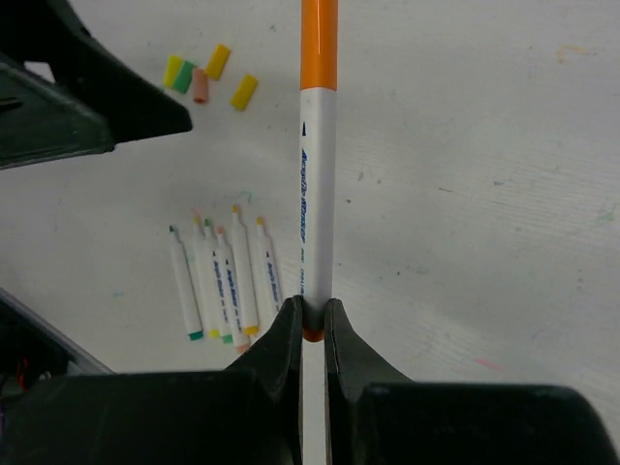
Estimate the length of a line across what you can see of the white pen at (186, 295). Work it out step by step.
Physical size ≈ 11.1 cm
Edges: (171, 225), (196, 339)
Apparent size = √((196 − 171)² + (339 − 225)²) = 117 px
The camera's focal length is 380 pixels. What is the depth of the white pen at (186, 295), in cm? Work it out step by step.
Distance from the camera = focal length × physical size ÷ apparent size = 380 × 11.1 ÷ 117 = 36.1 cm
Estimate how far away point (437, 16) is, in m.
0.27
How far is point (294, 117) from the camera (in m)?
0.32
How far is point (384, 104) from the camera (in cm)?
28.1
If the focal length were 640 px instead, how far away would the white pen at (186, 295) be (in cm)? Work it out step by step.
Distance from the camera = focal length × physical size ÷ apparent size = 640 × 11.1 ÷ 117 = 60.7 cm
